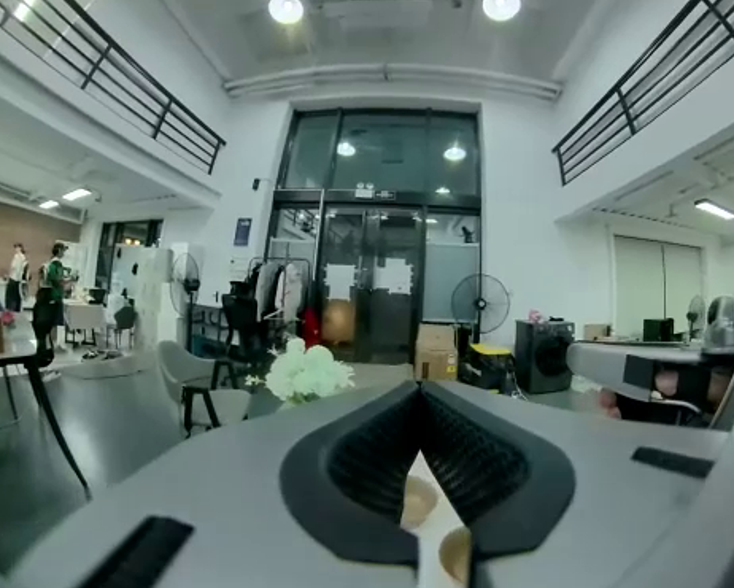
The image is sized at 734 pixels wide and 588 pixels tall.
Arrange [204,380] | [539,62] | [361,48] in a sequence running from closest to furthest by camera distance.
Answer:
[204,380] → [539,62] → [361,48]

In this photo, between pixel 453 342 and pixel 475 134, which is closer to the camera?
pixel 453 342

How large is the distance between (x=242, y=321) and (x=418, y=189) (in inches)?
133.97

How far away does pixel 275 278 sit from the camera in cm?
368.8

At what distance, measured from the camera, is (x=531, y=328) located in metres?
2.632

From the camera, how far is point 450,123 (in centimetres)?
383.8

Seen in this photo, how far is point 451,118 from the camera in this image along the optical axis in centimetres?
382.9

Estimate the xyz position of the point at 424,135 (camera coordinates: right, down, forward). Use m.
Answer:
(1.020, -3.044, 3.932)

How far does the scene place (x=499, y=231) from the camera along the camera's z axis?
11.143 feet

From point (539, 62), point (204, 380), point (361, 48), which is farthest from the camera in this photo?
point (361, 48)

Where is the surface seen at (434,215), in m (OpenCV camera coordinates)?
(1.141, -1.360, 3.877)

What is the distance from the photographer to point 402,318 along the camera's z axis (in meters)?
3.969

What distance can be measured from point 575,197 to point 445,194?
216.5 cm

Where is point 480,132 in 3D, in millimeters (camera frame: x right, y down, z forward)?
(2012, -2995, 3510)

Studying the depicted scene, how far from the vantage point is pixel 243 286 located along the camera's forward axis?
8.811 feet

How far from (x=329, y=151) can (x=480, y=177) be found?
2919mm

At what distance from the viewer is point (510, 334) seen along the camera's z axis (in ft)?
11.087

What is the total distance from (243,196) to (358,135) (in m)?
2.445

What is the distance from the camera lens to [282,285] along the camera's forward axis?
341.1cm

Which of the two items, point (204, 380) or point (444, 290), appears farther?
point (444, 290)

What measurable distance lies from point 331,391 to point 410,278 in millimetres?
3558

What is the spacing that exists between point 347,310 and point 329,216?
1661 mm

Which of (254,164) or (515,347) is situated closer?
(515,347)
